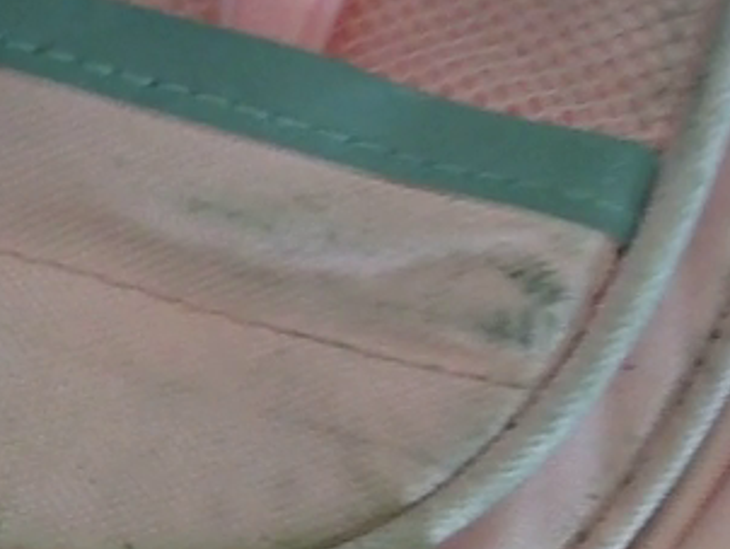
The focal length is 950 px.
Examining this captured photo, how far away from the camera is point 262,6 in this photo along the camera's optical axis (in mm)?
98

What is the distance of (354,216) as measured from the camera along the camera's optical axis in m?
0.097

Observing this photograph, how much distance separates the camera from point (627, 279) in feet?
0.313

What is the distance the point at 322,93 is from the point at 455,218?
1.8 cm

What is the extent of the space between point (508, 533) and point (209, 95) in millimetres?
61

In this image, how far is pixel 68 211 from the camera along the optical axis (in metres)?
0.098

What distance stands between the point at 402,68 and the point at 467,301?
25 millimetres

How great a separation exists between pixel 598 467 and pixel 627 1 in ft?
0.178

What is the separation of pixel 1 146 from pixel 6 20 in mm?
13

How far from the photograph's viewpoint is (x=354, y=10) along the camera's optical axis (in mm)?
101

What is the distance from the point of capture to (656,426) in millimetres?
119

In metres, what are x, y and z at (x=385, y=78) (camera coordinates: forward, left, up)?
(0.099, -0.002, 0.020)

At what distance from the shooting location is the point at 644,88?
0.323ft

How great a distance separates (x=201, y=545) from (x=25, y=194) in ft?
0.130

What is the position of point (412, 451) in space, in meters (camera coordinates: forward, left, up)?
(0.095, -0.005, -0.018)

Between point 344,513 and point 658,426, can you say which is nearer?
point 344,513

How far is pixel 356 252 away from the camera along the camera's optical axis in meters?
0.097

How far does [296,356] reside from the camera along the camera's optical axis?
9.8 centimetres

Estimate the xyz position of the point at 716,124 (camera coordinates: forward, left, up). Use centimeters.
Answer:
(9.7, -3.5, 1.5)
